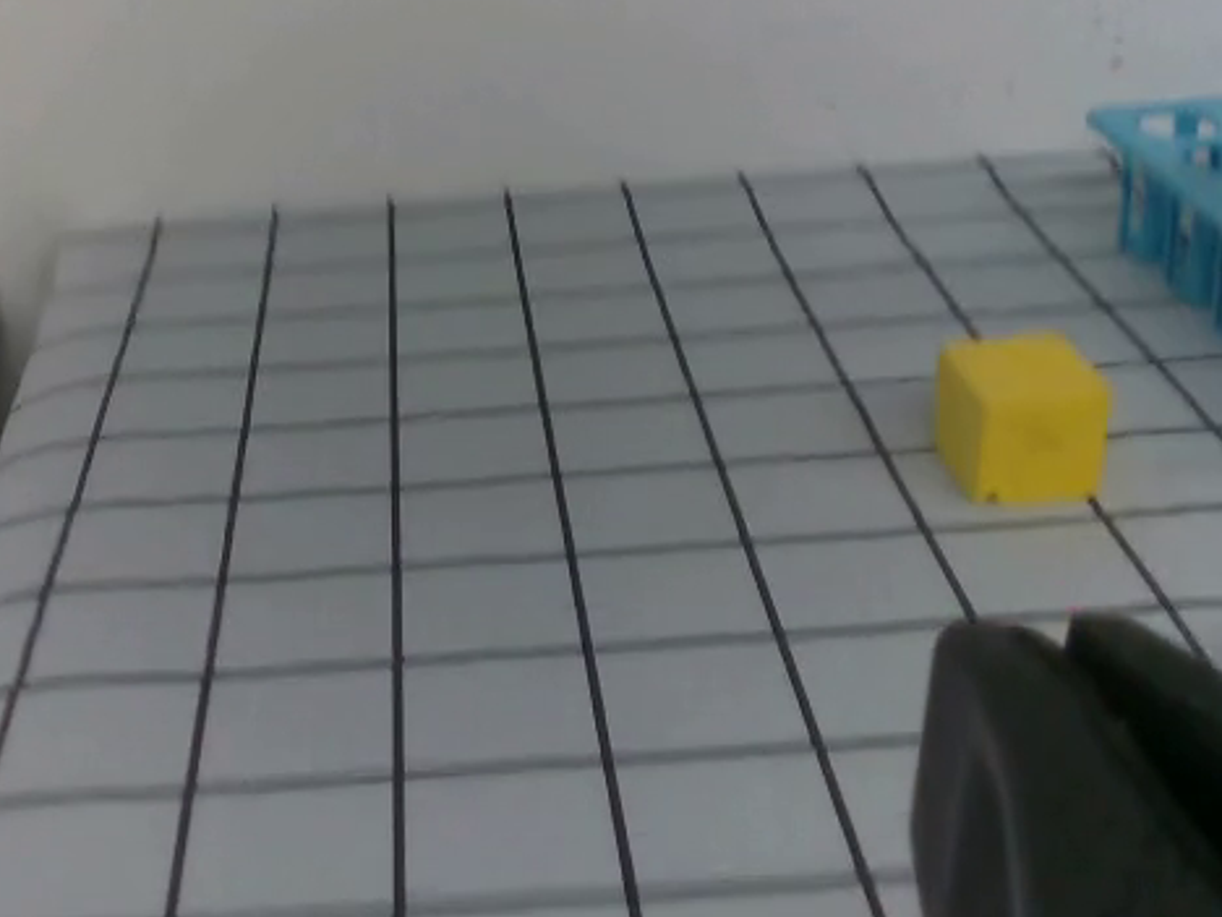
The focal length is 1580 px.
Input: Does the yellow cube @ (1019, 416) measure wider than 2 centimeters across?
Output: Yes
Input: Tell me the distance between the camera and the yellow cube @ (1019, 416). In cm, please. Round it.
Output: 46 centimeters
